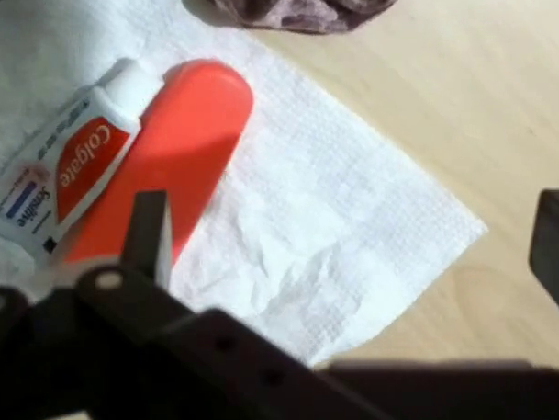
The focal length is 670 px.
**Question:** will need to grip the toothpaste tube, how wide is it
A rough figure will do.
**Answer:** 34 mm wide.

